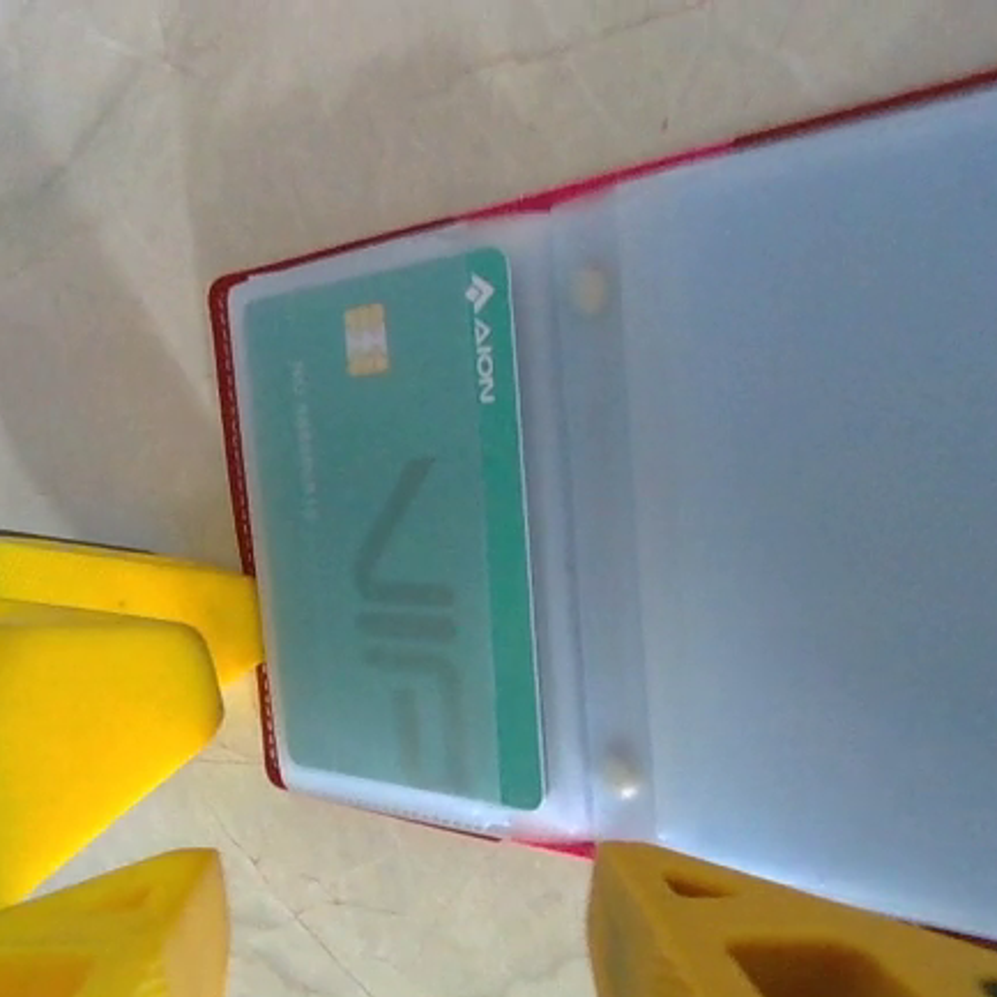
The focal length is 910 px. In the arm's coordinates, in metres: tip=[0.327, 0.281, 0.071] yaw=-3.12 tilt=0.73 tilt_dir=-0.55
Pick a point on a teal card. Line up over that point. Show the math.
Teal card: pixel (383, 374)
Spot straight below the gripper: (605, 769)
Offset right in the image: about -0.036 m
Offset up in the image: about 0.060 m
Image right, in the arm's axes = (cos(yaw), sin(yaw)) = (cos(-3.12), sin(-3.12)) = (-1.000, -0.022)
Image up, in the arm's axes = (-sin(yaw), cos(yaw)) = (0.022, -1.000)
Move = offset right * image right + offset up * image up = -0.036 * (-1.000, -0.022) + 0.060 * (0.022, -1.000) = (0.037, -0.059) m
Target = tip + move = (0.327, 0.281) + (0.037, -0.059) = (0.364, 0.222) m
Length of the move = sqrt(0.037^2 + (-0.059)^2) = 0.070 m
Lined up to begin with (within 0.02 m)? 0.070 >= 0.02, so no
